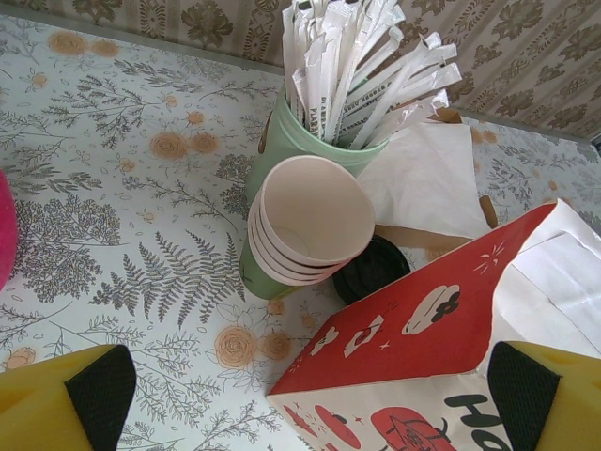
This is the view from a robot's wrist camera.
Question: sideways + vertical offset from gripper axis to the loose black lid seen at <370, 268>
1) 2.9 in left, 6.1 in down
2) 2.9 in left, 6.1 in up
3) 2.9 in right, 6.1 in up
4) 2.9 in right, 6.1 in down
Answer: 4

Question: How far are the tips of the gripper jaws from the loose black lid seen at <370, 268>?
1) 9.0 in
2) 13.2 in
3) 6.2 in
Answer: 2

